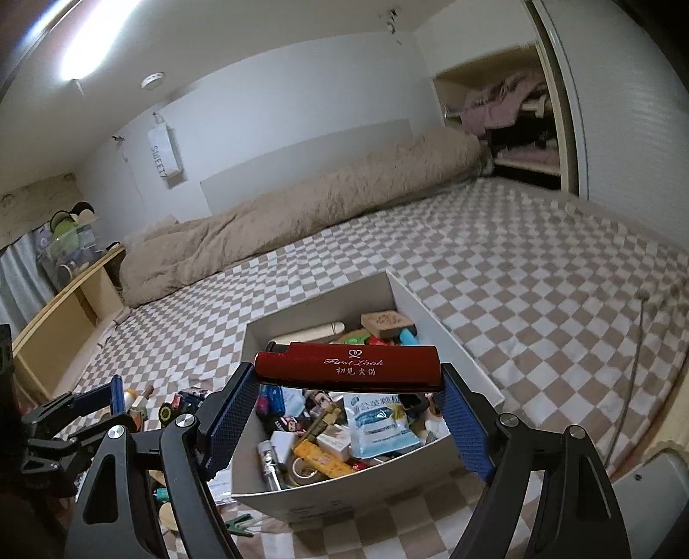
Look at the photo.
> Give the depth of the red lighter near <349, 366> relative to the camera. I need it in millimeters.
That's 108 mm.
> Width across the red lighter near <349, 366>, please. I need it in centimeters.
Around 2.1 cm across.
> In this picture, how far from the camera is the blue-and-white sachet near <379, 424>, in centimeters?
24.8 cm, roughly.
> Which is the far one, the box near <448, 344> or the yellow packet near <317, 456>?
The farther one is the box.
